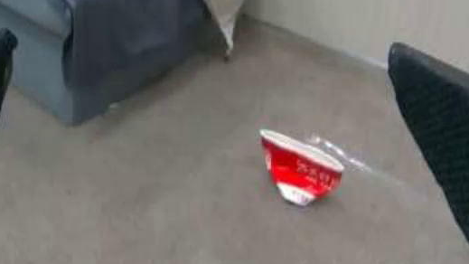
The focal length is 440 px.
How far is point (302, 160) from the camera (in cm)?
81.0
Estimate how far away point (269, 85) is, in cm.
115.7
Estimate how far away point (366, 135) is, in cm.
100.3
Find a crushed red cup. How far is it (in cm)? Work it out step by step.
Position in the image: (304, 174)
Endpoints: (266, 160), (336, 187)
Apparent span = sqrt((336 - 266)^2 + (187 - 160)^2) = 75 px
True span: about 13.1 cm
Depth = focal length * true span / apparent span = 440 * 13.1 / 75 = 76.9 cm
